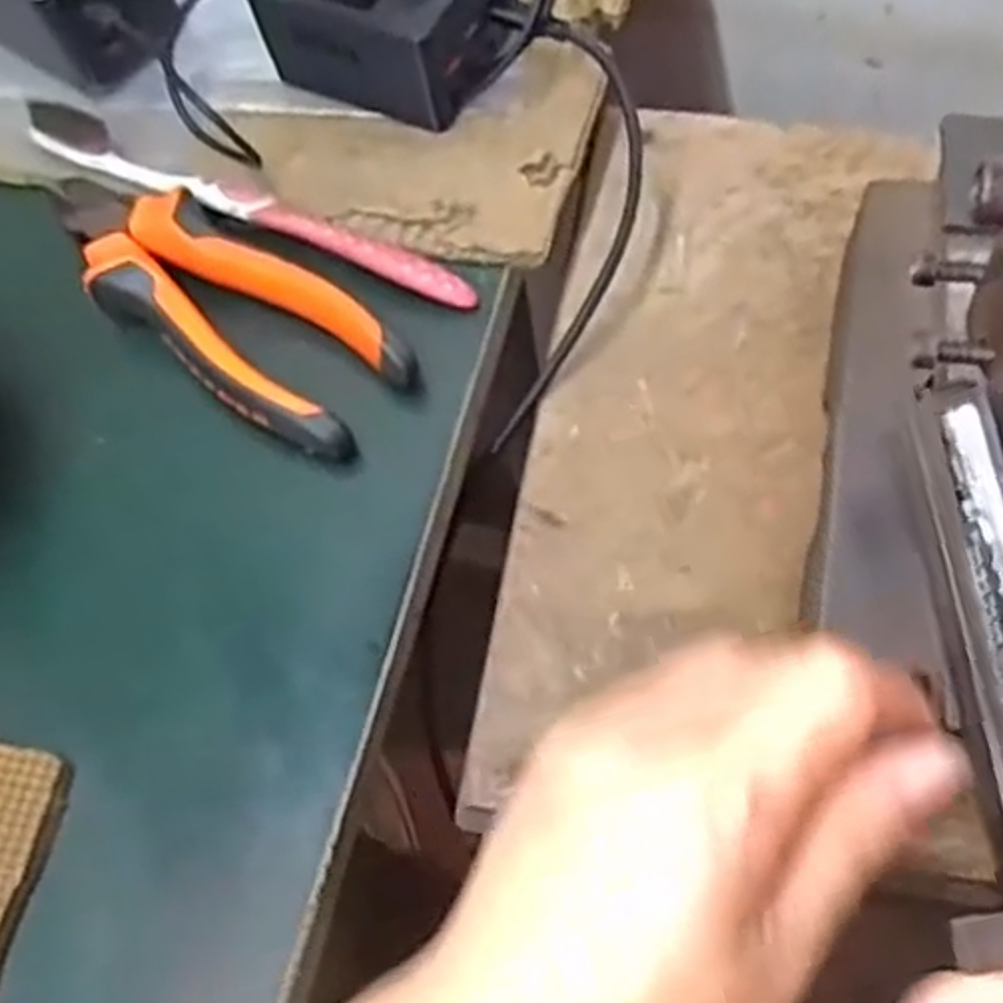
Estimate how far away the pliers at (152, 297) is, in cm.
40.2
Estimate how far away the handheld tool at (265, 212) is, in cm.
41.2
